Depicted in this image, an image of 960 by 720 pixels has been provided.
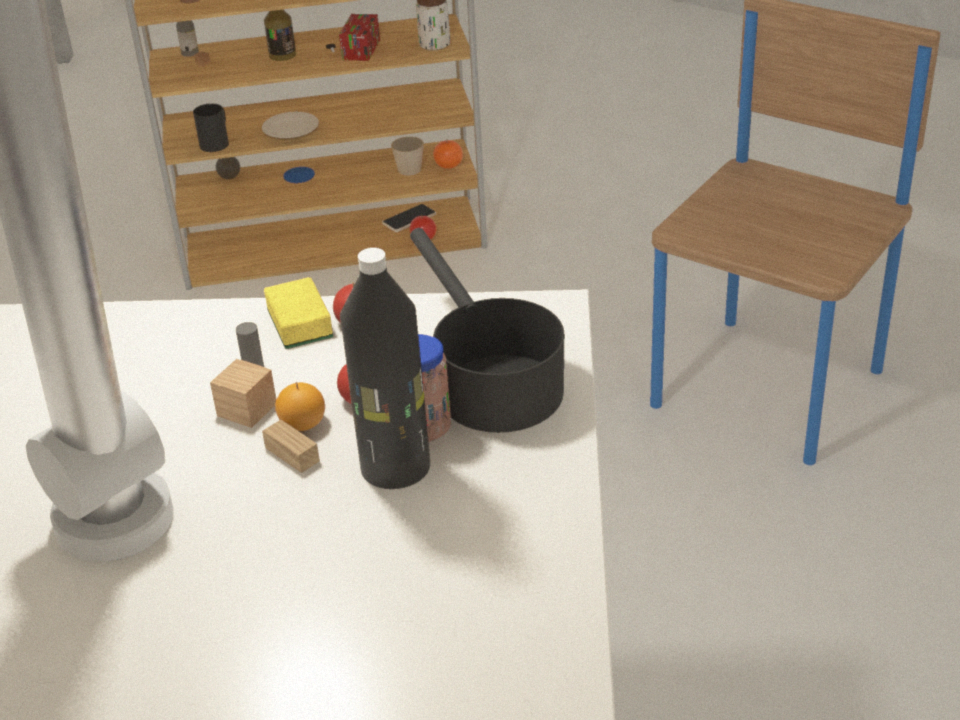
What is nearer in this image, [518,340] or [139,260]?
[518,340]

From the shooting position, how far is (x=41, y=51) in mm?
1261

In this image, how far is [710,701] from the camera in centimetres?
253.3

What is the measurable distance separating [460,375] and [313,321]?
295mm

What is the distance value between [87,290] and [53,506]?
34.7cm

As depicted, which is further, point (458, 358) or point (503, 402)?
point (458, 358)

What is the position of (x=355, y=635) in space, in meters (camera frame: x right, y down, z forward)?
(-0.136, 0.300, 1.517)

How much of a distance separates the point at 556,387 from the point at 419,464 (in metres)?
0.214

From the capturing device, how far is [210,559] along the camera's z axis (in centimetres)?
162.2

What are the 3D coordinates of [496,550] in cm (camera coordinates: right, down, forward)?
(1.9, 22.0, 161.1)

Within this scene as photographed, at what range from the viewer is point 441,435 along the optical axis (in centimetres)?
177.0

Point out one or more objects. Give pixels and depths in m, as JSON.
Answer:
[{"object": "sponge", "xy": [298, 313], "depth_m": 1.951}, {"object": "block", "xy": [243, 392], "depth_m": 1.781}]

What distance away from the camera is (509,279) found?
12.069ft

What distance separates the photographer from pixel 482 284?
3.666m

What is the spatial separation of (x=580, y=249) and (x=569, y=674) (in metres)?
2.411

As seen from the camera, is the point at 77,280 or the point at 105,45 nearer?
the point at 77,280

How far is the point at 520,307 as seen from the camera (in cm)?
185.6

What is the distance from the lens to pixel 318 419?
1.785 m
